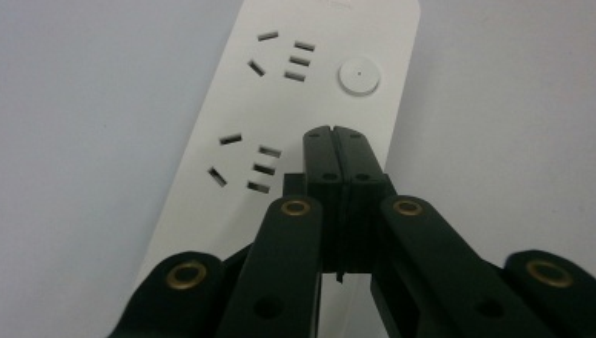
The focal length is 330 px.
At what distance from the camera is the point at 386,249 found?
0.072 m

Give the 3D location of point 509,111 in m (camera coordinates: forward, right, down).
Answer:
(0.145, 0.095, -0.026)

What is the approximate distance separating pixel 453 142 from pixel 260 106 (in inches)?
3.37

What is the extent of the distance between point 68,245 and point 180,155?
58mm

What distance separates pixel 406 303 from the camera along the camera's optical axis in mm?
68

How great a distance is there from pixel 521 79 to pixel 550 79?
0.044 ft

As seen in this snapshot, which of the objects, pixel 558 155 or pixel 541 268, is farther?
pixel 558 155

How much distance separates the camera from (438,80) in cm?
15.1

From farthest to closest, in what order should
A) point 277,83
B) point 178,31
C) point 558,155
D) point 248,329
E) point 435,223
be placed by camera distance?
1. point 178,31
2. point 558,155
3. point 277,83
4. point 435,223
5. point 248,329

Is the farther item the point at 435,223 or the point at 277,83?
the point at 277,83

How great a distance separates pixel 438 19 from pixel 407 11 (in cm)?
4.5

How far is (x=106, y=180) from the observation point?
14.4 centimetres

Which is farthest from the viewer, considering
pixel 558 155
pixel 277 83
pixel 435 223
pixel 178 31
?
pixel 178 31

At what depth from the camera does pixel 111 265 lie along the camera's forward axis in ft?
0.444

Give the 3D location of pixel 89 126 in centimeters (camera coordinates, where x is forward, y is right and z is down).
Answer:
(15.1, -9.3, -1.9)

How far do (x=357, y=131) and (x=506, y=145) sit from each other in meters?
0.075

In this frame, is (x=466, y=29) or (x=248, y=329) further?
(x=466, y=29)

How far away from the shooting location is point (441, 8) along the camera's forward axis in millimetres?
161

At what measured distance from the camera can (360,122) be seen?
0.377 ft

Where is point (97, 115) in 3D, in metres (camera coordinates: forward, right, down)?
(0.152, -0.090, -0.024)

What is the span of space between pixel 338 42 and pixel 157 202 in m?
0.097

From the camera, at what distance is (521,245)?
0.130 m

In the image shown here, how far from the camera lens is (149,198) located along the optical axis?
141mm
